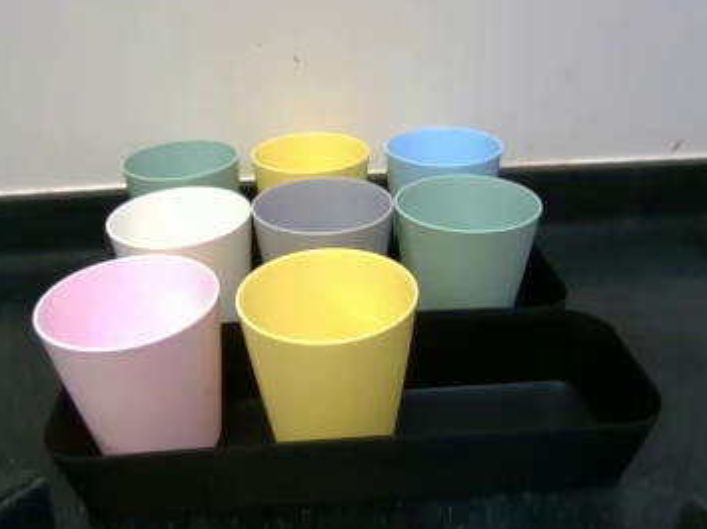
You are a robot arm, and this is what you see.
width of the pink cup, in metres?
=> 0.067 m
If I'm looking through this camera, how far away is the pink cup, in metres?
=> 0.244 m
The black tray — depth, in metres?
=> 0.330 m
